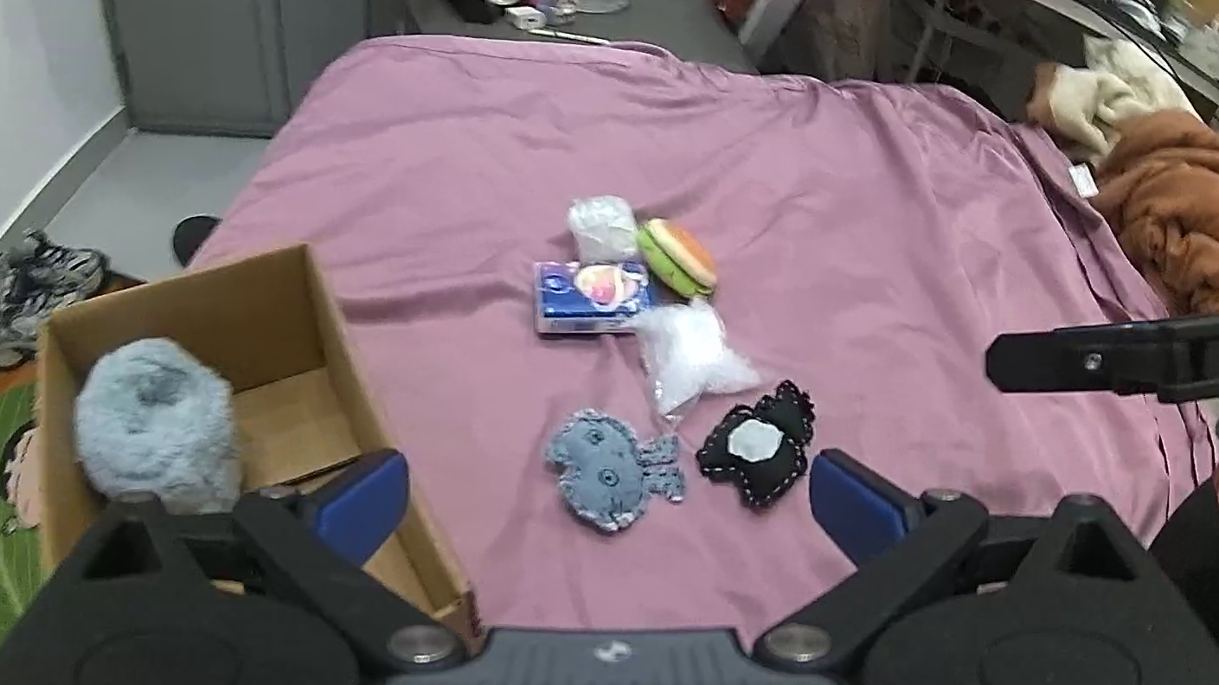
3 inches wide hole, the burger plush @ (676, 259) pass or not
yep
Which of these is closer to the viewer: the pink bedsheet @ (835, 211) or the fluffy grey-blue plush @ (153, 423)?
the fluffy grey-blue plush
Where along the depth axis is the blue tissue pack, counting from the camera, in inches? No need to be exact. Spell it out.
sixteen inches
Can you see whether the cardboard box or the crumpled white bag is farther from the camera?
the crumpled white bag
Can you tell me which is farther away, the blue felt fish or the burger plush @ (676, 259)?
the burger plush
